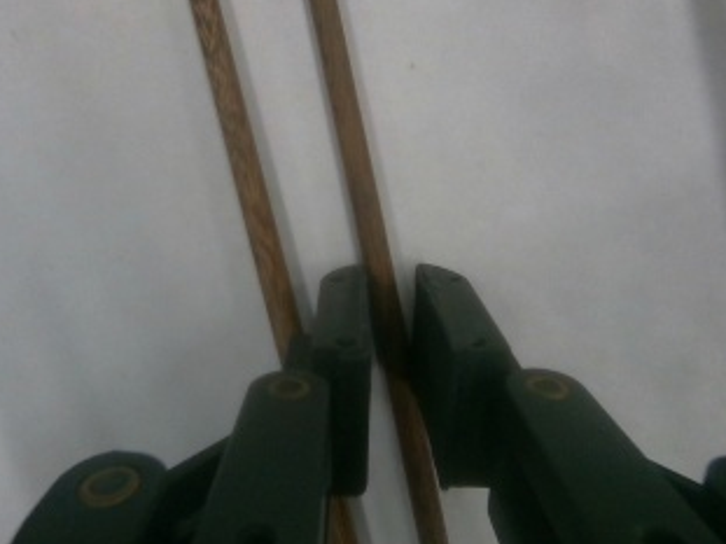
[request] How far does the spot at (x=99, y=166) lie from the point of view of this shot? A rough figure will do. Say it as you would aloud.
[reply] Ten centimetres
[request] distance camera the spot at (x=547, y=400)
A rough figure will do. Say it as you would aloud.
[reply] Six centimetres
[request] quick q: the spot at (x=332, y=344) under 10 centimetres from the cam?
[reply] Yes
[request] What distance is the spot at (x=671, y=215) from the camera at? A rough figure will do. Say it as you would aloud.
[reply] Eleven centimetres
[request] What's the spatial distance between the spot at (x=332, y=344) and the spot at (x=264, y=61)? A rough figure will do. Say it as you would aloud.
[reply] Seven centimetres
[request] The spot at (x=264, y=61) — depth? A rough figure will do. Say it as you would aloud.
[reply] Ten centimetres
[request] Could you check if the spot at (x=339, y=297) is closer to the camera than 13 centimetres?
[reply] Yes
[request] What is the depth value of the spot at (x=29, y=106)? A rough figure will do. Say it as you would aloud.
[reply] Ten centimetres
